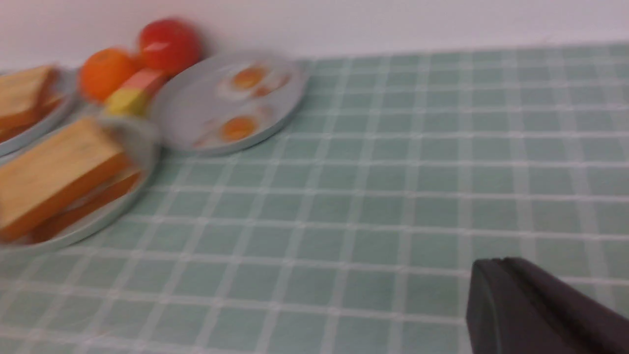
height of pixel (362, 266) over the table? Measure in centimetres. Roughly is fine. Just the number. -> 0
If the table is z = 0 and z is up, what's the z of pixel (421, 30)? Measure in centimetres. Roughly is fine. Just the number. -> 3
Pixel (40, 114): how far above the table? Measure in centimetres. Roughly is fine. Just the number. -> 2
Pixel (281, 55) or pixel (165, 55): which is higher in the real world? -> pixel (165, 55)
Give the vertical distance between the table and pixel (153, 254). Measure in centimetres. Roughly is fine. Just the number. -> 0
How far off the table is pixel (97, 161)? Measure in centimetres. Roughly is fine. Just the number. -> 5
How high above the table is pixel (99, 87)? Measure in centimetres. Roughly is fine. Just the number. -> 4
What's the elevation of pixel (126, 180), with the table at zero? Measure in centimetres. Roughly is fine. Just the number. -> 2
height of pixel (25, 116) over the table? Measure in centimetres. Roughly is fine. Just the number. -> 3
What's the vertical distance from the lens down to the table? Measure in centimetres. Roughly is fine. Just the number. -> 31
